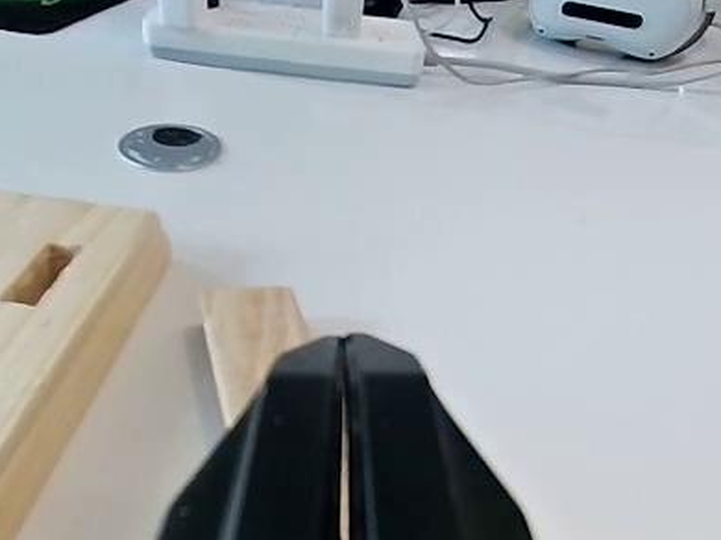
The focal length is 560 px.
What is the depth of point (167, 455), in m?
0.178
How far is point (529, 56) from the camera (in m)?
0.528
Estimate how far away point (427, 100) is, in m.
0.426
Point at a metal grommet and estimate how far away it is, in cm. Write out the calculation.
Position in the image: (158, 147)
Endpoints: (119, 147), (220, 147)
Apparent size = 220 - 119 = 101 px
True size ~ 5.7 cm
Distance = focal length * true size / apparent size = 560 * 5.7 / 101 = 31.6 cm
